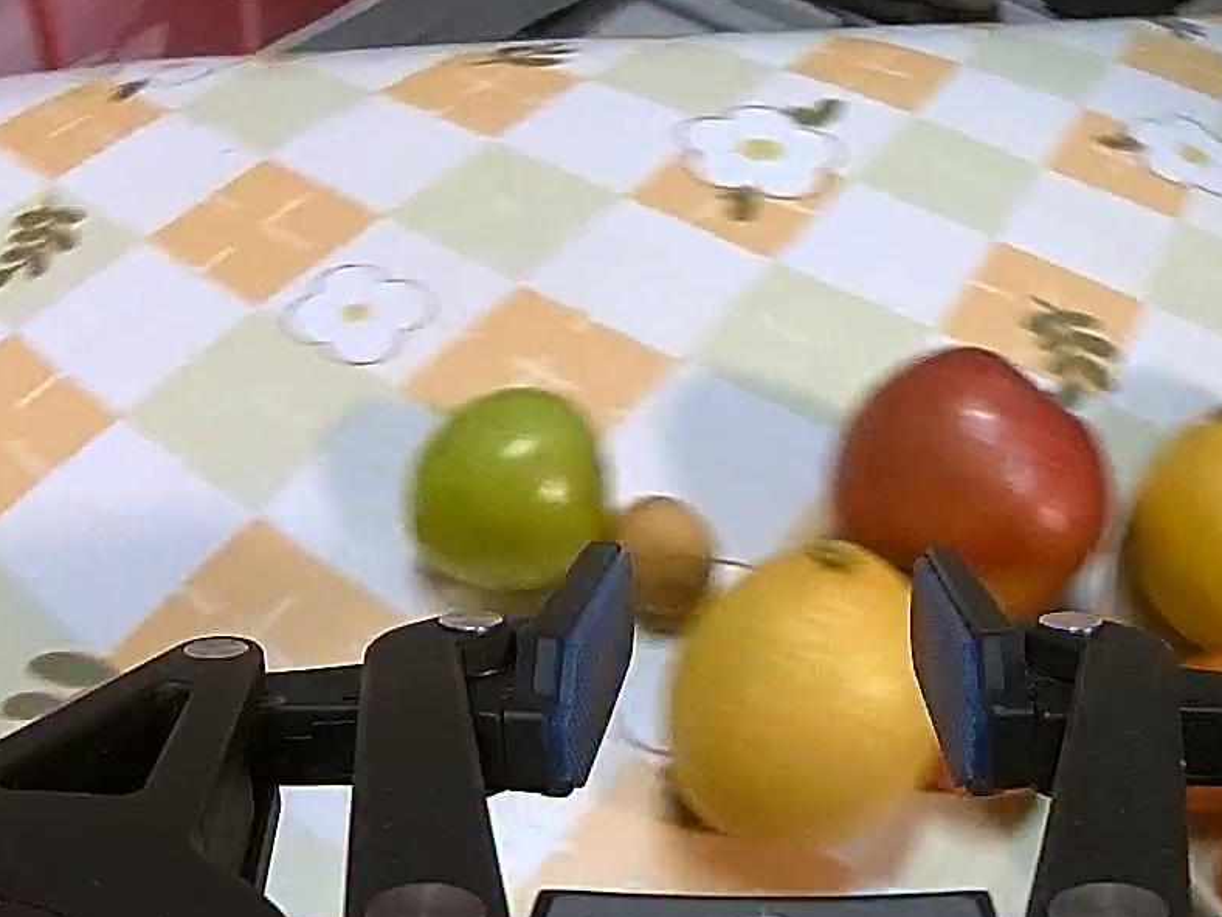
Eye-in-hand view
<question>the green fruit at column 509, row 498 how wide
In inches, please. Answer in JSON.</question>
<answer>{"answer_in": 1.7}</answer>
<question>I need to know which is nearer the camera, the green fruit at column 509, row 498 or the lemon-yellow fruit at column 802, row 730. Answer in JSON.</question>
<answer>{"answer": "lemon-yellow fruit"}</answer>
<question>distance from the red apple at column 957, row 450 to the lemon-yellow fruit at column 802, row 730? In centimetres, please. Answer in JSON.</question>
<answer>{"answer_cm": 7.3}</answer>
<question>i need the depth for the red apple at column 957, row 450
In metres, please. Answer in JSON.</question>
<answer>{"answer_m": 0.243}</answer>
